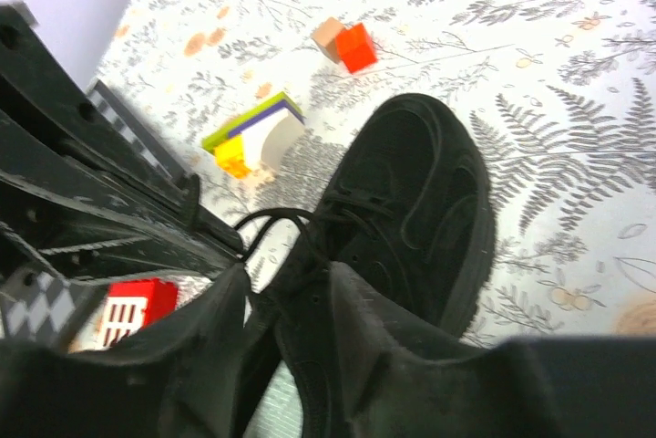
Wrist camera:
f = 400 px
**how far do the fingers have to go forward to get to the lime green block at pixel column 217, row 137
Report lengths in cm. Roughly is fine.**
22 centimeters.

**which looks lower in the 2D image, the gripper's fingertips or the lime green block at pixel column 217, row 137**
The gripper's fingertips.

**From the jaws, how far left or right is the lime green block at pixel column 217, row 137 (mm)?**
68 millimeters left.

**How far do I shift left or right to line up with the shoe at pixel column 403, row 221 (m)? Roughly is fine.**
0.06 meters right.

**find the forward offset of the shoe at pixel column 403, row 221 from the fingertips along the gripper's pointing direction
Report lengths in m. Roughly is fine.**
0.05 meters.

